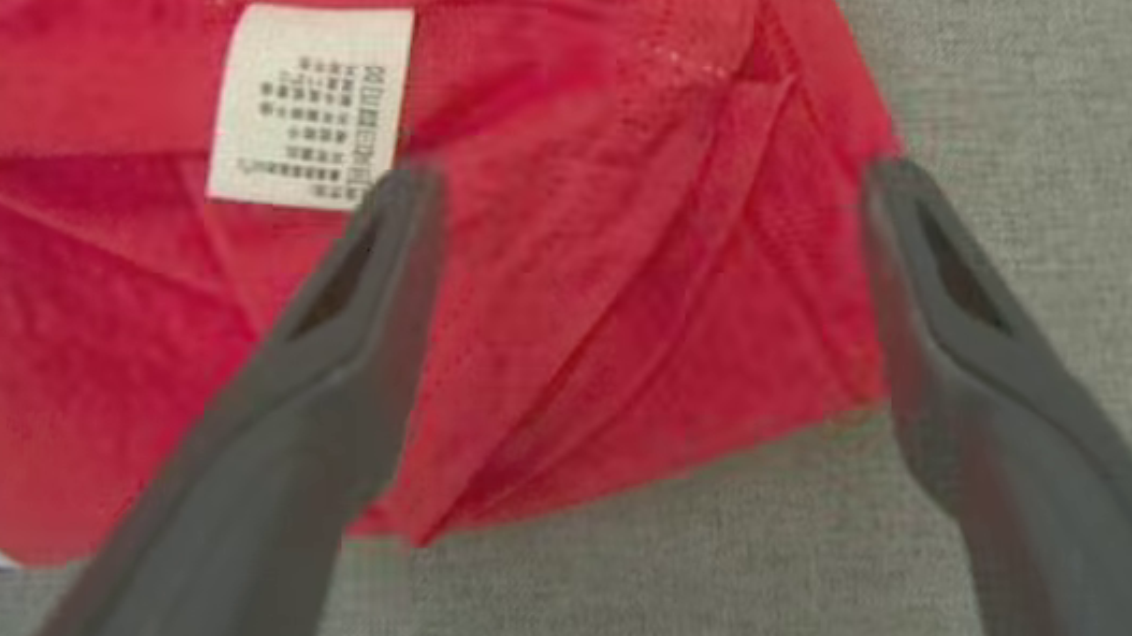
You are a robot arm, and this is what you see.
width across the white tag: 3 centimeters
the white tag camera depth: 16 centimeters
